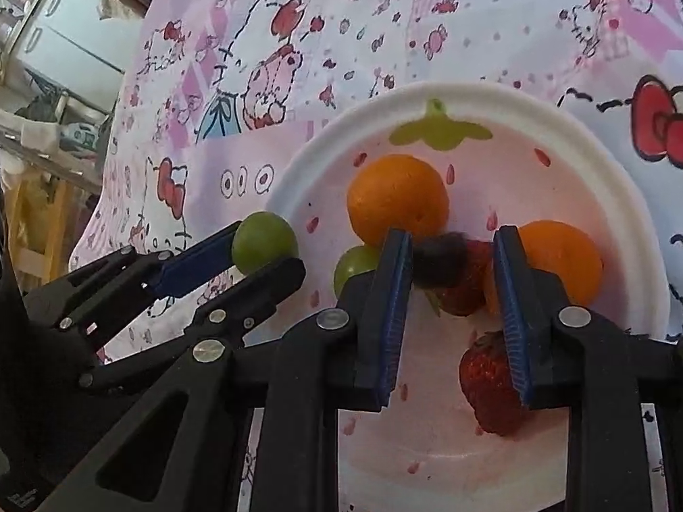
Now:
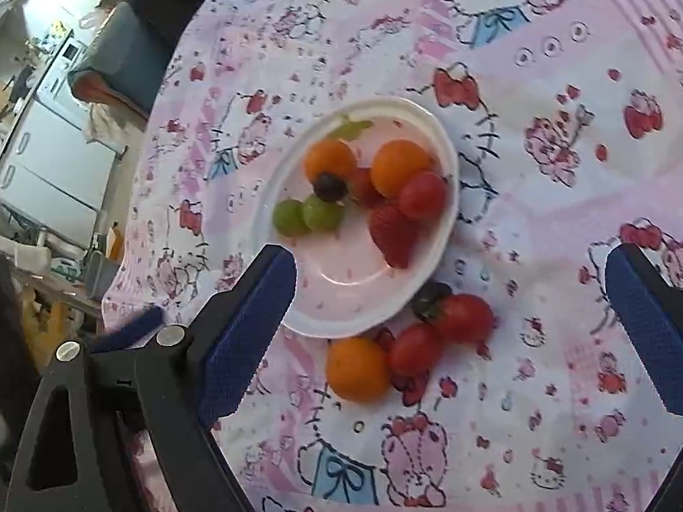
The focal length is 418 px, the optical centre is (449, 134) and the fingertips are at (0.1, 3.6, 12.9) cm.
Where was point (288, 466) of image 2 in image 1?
out of view
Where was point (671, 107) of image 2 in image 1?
out of view
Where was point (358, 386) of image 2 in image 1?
out of view
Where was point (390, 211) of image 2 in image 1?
[495, 357]
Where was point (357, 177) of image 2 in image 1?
[450, 262]
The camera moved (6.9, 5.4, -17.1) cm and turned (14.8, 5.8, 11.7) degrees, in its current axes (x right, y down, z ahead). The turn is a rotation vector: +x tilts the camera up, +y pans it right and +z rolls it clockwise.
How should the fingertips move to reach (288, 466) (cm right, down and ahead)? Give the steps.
Match in image 1: out of view, so can't triangulate
Depth ≈ 19.6 cm
Right of the camera ≈ -10.7 cm
Down from the camera ≈ 22.2 cm
From the fingertips = (right, down, depth) - fingertips = (-10.7, 22.2, 19.6) - (0.1, 3.6, 12.9) = (-10.8, 18.6, 6.7) cm
Would the fingertips close on that exact spot? no
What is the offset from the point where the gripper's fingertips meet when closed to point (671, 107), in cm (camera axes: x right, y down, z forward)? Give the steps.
Match in image 1: out of view, so can't triangulate
Depth ≈ 22.6 cm
Right of the camera ≈ 13.4 cm
Down from the camera ≈ -1.6 cm
From the fingertips = (right, down, depth) - fingertips = (13.4, -1.6, 22.6) - (0.1, 3.6, 12.9) = (13.3, -5.2, 9.7) cm
Would the fingertips close on that exact spot? no
